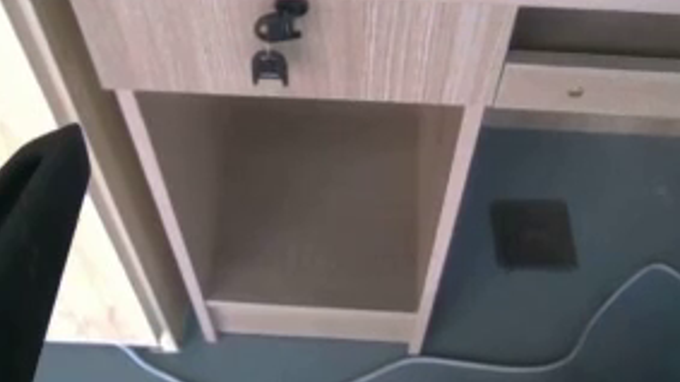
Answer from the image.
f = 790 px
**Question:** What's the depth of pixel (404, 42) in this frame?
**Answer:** That's 20.0 inches.

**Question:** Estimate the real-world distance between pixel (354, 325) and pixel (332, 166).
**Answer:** Roughly 8.2 inches in a straight line.

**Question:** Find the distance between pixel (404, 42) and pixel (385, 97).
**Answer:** Somewhere around 2.2 inches.

